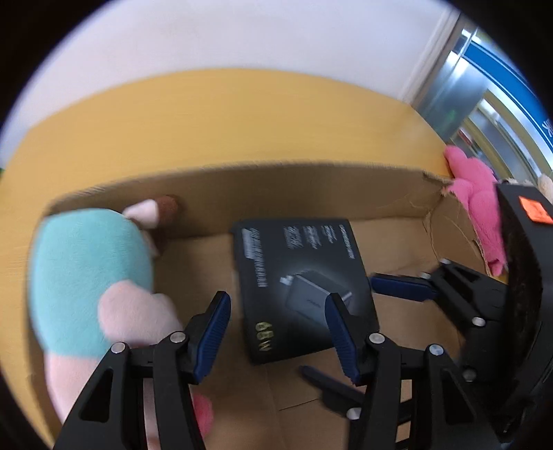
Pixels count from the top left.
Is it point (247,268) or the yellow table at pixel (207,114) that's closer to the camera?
point (247,268)
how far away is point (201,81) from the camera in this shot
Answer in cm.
34.2 cm
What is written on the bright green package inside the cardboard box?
The package with writing on it inside the cardboard box is black, not bright green.
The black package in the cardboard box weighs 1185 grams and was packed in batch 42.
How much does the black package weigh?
1185 grams
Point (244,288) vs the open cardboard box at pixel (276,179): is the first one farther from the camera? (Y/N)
N
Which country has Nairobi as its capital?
Kenya
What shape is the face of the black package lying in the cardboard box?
Roughly square
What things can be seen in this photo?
A black gripper, an open cardboard box holding a black package and a blue and pink plush toy, a yellow table, and a bright pink object at the right.
